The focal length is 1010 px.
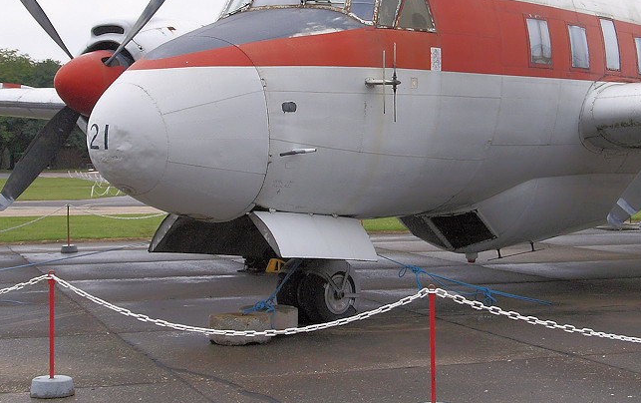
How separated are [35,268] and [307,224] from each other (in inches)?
348

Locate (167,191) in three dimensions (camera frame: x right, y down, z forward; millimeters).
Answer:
(-1302, -96, 8789)

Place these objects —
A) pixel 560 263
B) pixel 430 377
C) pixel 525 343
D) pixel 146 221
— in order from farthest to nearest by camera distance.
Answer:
pixel 146 221
pixel 560 263
pixel 525 343
pixel 430 377

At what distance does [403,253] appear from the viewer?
19.5 metres

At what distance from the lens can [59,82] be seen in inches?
519

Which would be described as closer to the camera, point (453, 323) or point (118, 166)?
point (118, 166)

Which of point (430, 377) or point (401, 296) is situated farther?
point (401, 296)

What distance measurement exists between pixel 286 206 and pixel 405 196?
60.4 inches

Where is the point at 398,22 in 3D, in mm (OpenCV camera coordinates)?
(783, -1808, 10048)

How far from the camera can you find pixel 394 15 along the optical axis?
33.0 feet

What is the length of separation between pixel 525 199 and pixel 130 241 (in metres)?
12.7

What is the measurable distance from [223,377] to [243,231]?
125 inches

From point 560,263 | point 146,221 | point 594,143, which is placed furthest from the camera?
point 146,221

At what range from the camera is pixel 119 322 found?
11457 millimetres

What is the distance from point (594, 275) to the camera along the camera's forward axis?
50.2ft

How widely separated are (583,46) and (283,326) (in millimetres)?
5410

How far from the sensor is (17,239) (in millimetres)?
23042

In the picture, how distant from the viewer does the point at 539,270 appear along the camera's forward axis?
16.2 m

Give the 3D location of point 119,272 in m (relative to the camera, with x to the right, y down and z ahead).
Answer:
(-3.24, 1.14, 16.75)

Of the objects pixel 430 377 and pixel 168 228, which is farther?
pixel 168 228

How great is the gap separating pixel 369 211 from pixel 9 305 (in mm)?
5194

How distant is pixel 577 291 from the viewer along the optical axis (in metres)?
13.4

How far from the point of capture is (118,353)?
950cm
